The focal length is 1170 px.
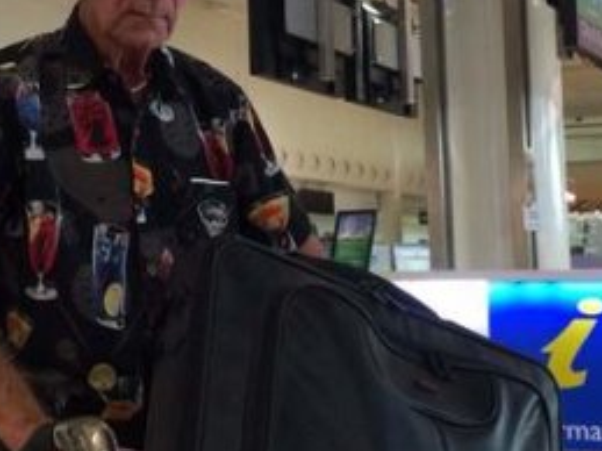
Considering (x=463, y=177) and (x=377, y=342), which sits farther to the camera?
(x=463, y=177)

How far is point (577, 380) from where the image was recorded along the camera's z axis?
460 cm

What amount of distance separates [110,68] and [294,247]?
34 cm

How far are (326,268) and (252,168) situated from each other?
0.51 meters

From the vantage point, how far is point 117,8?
4.16 feet

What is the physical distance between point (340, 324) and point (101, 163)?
488mm

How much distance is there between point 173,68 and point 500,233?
401cm

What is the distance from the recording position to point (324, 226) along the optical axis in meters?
18.7

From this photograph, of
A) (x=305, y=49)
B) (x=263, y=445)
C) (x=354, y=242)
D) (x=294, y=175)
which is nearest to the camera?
(x=263, y=445)

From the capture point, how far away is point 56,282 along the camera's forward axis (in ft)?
4.09

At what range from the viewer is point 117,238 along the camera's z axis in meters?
1.28

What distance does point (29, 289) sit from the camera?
4.10 ft

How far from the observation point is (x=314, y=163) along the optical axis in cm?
1861

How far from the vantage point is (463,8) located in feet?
17.3

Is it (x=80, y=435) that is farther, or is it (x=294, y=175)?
(x=294, y=175)

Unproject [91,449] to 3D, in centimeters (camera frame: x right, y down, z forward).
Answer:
(-17, 19, 97)

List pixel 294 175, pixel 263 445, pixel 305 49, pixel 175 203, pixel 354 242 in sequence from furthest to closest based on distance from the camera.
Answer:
pixel 294 175, pixel 354 242, pixel 305 49, pixel 175 203, pixel 263 445

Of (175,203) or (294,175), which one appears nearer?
(175,203)

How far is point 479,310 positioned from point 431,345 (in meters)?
3.75

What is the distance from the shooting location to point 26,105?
1.27 metres

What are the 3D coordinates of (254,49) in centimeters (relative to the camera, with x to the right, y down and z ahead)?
(-18, -69, 462)

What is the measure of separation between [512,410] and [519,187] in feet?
14.1

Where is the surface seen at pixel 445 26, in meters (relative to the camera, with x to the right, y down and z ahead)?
(0.64, -0.89, 5.31)
